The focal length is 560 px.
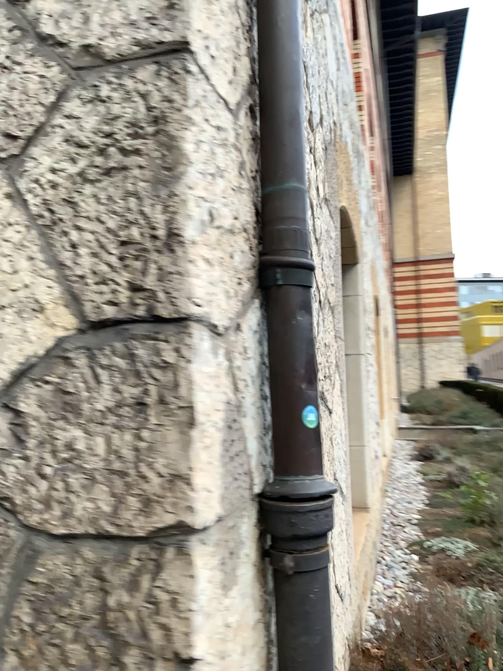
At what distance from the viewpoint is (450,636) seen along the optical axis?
2.06 metres

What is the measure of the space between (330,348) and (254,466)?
5.11 ft

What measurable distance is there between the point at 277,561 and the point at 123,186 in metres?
0.74

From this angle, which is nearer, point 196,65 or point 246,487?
point 196,65

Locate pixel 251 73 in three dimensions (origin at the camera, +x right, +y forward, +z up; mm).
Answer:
(3, 1294, 588)

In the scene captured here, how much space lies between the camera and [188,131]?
88 cm

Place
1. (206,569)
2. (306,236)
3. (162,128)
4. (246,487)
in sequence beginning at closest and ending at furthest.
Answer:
(206,569)
(162,128)
(246,487)
(306,236)

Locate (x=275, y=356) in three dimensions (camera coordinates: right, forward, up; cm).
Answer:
(5, 113, -6)

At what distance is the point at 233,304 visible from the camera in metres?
1.02

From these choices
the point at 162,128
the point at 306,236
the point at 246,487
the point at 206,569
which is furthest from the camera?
the point at 306,236

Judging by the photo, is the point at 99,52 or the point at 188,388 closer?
the point at 188,388

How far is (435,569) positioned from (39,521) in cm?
223

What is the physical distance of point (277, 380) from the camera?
1130mm

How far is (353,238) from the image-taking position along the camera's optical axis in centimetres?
373

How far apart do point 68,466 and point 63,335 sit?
0.67 feet

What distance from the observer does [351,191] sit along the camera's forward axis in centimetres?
371

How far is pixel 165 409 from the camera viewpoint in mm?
832

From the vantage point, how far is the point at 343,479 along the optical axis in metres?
2.57

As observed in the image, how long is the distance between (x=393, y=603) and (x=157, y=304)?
83.1 inches

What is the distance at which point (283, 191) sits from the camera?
1156 mm

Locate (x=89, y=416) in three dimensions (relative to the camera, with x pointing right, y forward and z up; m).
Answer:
(-0.25, 0.86, -0.14)

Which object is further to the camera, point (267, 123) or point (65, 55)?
point (267, 123)

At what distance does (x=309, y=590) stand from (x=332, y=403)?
145cm
